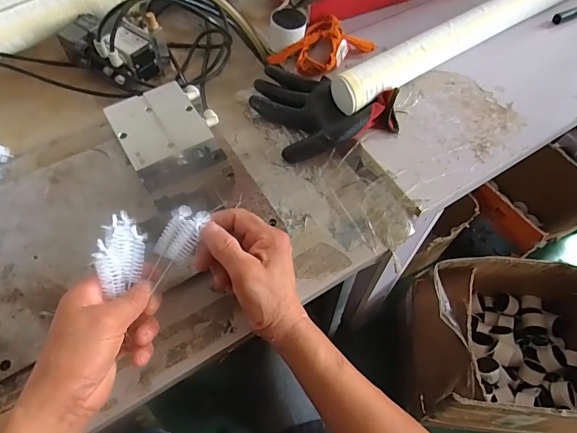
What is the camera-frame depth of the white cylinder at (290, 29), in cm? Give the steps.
Edge pixels: (279, 8), (279, 51)
True size parallel to the image plane ≈ 6.1 cm
Size in pixels = 51 - 8 = 43 px
Focal length ≈ 400 px
Distance from the camera = focal length · true size / size in pixels = 400 · 6.1 / 43 = 56.7 cm
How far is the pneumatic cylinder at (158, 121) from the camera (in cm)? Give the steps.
Edge pixels: (118, 142), (197, 111)
True size parallel to the image plane ≈ 10.4 cm
Size in pixels = √((197 - 118)² + (142 - 111)²) = 85 px
Distance from the camera = focal length · true size / size in pixels = 400 · 10.4 / 85 = 48.9 cm
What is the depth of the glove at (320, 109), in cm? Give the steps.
Edge pixels: (249, 103), (398, 131)
True size parallel to the image plane ≈ 19.6 cm
Size in pixels = √((398 - 249)² + (131 - 103)²) = 152 px
Distance from the camera = focal length · true size / size in pixels = 400 · 19.6 / 152 = 51.6 cm
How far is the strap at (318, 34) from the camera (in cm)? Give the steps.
Edge pixels: (267, 59), (375, 45)
True size parallel to the image plane ≈ 15.6 cm
Size in pixels = √((375 - 267)² + (59 - 45)²) = 109 px
Distance from the camera = focal length · true size / size in pixels = 400 · 15.6 / 109 = 57.2 cm
